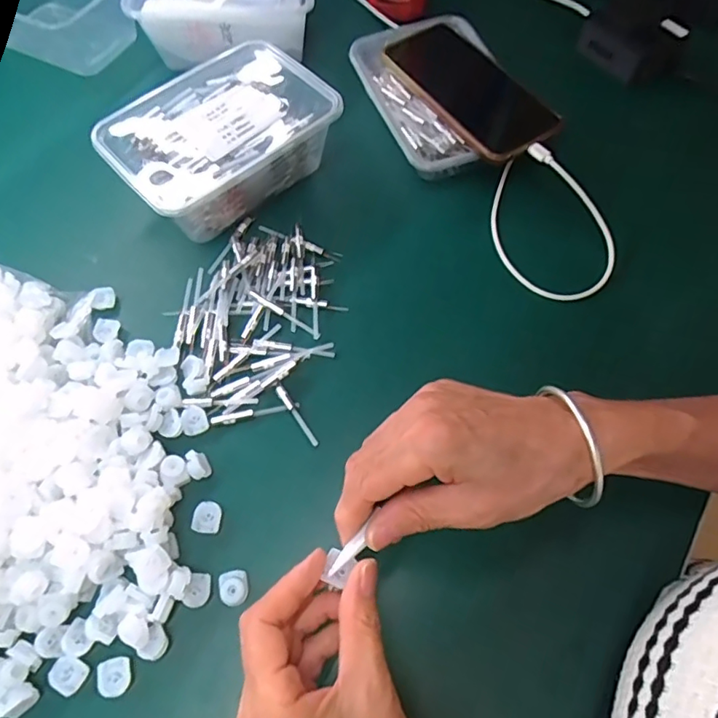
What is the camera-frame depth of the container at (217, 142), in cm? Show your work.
Opposite edges: (136, 194), (316, 75)
True size across the view ≈ 17.6 cm
Size in the image = √((316 − 136)² + (194 − 75)²) = 216 px
Focal length ≈ 550 px
Distance from the camera = focal length × true size ÷ size in the image = 550 × 17.6 ÷ 216 = 44.8 cm
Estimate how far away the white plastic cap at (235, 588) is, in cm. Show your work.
Opposite edges: (233, 570), (233, 607)
True size across the view ≈ 2.2 cm
Size in the image = 607 − 570 = 37 px
Distance from the camera = focal length × true size ÷ size in the image = 550 × 2.2 ÷ 37 = 32.7 cm
